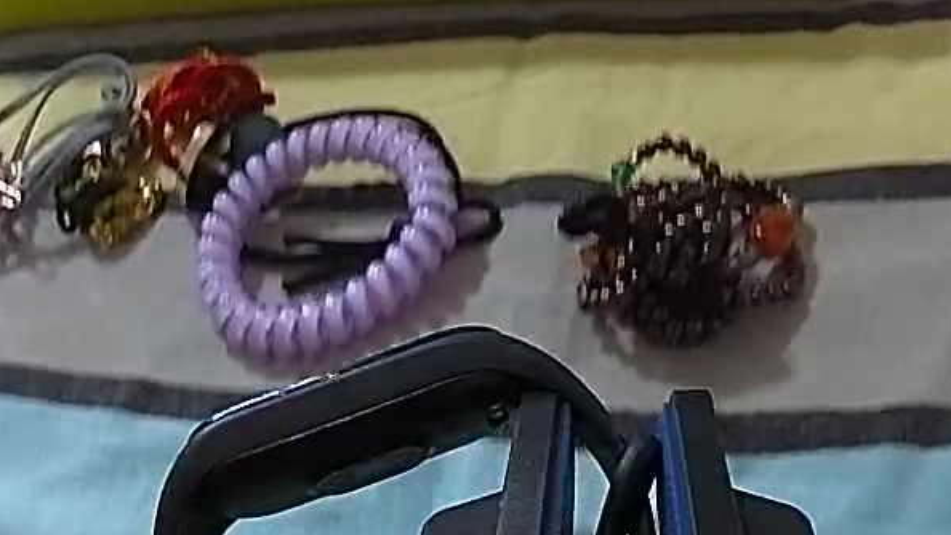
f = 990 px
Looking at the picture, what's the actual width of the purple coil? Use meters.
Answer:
about 0.054 metres
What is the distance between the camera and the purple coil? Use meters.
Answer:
about 0.169 metres
